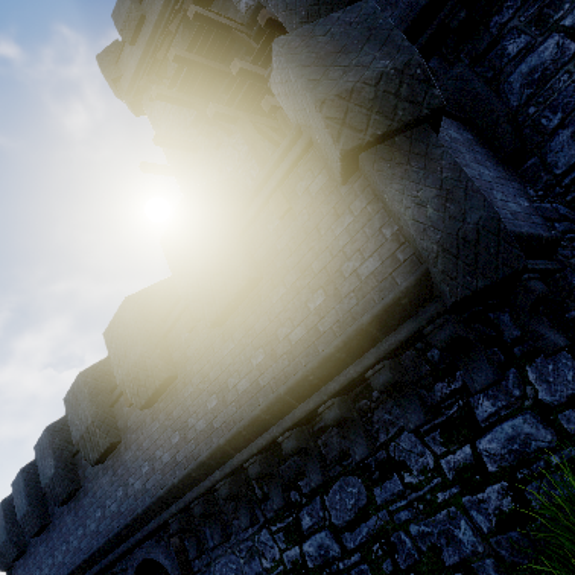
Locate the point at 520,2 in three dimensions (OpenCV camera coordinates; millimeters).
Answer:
(3635, -4446, 7520)

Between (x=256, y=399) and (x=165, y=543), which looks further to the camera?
(x=165, y=543)

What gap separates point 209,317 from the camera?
25.1ft

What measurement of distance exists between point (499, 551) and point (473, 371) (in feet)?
6.31

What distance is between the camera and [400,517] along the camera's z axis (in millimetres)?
6101

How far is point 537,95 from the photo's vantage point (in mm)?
7388

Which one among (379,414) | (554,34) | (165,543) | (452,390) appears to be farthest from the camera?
(165,543)

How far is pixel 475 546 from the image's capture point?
541cm

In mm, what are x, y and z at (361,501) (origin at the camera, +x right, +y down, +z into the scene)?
(986, 2853, 6550)

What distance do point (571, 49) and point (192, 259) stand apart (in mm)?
6389

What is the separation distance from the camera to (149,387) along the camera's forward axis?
29.8 ft

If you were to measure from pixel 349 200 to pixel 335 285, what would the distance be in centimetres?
107

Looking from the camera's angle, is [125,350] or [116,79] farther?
[116,79]

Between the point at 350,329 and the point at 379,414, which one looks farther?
the point at 379,414

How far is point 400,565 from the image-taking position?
6.12 meters

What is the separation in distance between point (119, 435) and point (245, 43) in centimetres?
1115

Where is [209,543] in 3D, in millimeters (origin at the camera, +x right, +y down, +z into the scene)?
(-1474, 4813, 9221)

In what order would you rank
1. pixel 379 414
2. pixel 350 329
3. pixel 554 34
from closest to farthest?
pixel 350 329 → pixel 379 414 → pixel 554 34

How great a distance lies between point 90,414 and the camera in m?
10.7

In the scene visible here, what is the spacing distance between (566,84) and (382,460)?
19.6 ft

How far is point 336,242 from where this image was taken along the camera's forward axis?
6.10 meters

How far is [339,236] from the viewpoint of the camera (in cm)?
606

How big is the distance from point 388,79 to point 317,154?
1.27 meters
